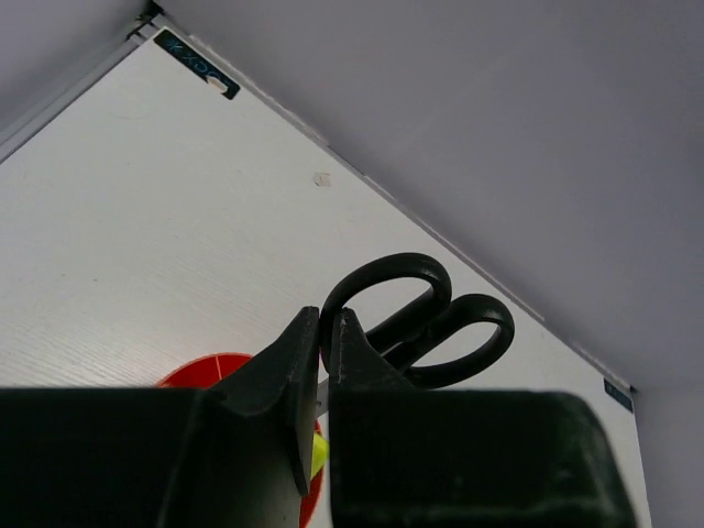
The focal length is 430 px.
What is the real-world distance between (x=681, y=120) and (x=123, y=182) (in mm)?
619

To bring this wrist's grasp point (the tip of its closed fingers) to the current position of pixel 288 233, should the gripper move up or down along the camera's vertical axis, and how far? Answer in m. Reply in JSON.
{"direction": "up", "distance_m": 0.058}

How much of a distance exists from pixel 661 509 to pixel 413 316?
39.64 inches

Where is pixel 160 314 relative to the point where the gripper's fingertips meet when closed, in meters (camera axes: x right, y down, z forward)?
(-0.165, 0.026, 0.250)

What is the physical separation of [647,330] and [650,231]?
0.885 feet

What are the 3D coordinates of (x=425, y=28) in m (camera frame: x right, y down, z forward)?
(0.093, -0.274, 0.488)

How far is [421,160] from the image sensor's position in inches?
24.80

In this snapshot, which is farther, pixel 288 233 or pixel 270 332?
pixel 288 233

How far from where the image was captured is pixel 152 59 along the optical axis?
50.1cm

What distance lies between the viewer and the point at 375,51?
0.524 meters

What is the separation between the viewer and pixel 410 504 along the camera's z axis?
0.029 metres

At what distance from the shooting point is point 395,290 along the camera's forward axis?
599 millimetres

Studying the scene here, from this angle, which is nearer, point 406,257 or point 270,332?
point 406,257

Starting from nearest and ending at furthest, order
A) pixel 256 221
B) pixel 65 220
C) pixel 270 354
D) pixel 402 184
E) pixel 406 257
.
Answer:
pixel 270 354, pixel 406 257, pixel 65 220, pixel 256 221, pixel 402 184

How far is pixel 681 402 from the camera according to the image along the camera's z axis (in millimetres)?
894

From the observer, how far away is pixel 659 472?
85.7 cm

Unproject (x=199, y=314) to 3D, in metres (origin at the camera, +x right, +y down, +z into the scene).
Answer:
(-0.141, 0.045, 0.422)

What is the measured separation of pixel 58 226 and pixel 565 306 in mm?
797

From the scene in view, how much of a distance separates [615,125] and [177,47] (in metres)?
0.546

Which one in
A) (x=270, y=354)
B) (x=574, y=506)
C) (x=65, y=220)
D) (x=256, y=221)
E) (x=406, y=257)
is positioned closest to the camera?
(x=574, y=506)

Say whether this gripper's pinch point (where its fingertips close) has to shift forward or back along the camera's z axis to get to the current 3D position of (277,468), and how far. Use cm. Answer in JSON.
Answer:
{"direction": "back", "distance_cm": 8.5}

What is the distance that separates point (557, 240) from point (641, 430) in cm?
55.1

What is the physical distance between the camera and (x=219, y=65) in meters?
0.563

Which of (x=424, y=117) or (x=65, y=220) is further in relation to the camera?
(x=424, y=117)

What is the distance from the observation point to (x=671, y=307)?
28.91 inches

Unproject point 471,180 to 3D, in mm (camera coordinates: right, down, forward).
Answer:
(188, -129, 636)

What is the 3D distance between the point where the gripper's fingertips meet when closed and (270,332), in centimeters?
32.3
